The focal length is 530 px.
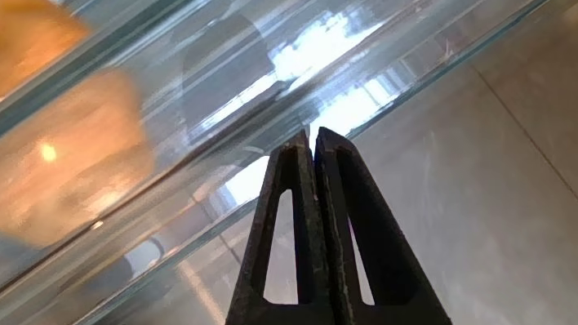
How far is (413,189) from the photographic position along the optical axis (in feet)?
3.462

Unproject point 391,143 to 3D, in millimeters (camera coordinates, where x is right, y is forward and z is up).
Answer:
(202, 1069, 38)

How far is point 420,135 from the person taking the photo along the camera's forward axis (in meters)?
1.069

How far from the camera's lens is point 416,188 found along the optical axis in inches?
41.56

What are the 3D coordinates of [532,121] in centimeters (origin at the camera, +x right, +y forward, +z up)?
(47.8, 106.3, 8.1)

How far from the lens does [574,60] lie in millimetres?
1079

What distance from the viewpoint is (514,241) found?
3.372 feet

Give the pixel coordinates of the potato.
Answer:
(25, 153)

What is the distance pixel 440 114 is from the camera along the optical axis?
1.074 metres

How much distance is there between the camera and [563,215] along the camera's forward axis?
1.029 m

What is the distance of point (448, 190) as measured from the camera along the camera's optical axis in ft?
3.450

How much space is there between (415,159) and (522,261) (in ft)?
0.908

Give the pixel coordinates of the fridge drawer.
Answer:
[201, 55]

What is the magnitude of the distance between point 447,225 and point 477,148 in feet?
0.540
